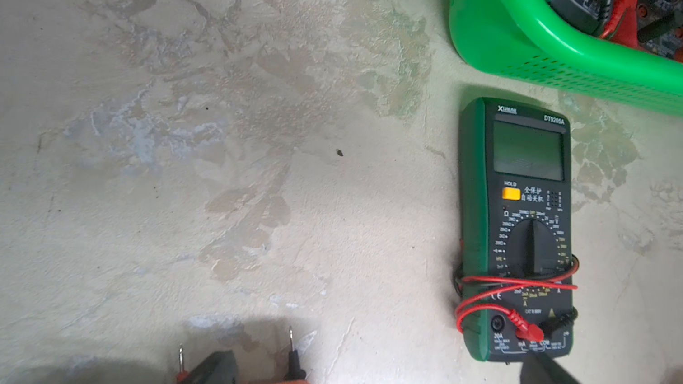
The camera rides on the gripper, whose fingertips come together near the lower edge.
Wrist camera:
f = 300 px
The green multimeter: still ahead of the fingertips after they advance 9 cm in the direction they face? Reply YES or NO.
YES.
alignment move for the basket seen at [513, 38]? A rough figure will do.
You'd go 8 cm to the right and 9 cm up.
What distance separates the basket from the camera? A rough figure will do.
18 cm from the camera.
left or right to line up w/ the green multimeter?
Right, that's it.
